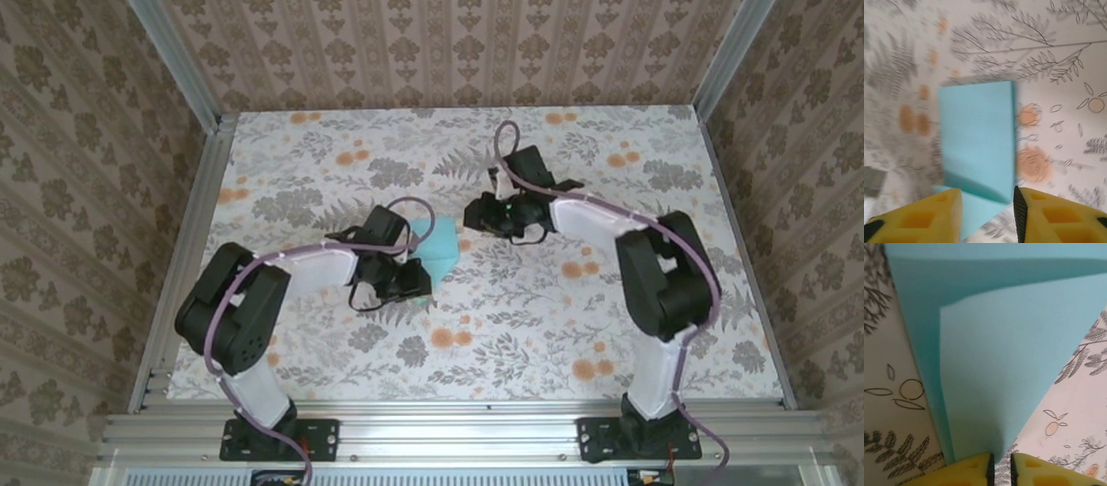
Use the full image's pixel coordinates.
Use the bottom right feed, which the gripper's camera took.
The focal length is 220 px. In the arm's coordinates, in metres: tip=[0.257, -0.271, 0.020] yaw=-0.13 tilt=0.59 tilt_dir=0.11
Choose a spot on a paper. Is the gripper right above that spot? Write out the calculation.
Paper: at (1008, 357)
Spot straight below the gripper: (995, 455)
Gap right in the image: about 0.006 m
Gap up in the image: about 0.043 m
Image right, in the arm's axes = (cos(yaw), sin(yaw)) = (cos(-0.13), sin(-0.13)) = (0.992, -0.130)
Image up, in the arm's axes = (-sin(yaw), cos(yaw)) = (0.130, 0.992)
Move = gap right * image right + gap up * image up = 0.006 * (0.992, -0.130) + 0.043 * (0.130, 0.992) = (0.012, 0.042) m
Goal = tip + move = (0.257, -0.271) + (0.012, 0.042) = (0.269, -0.229) m
Length of the move = sqrt(0.012^2 + 0.042^2) = 0.044 m
Lined up (within 0.02 m)? 0.044 >= 0.02, so no
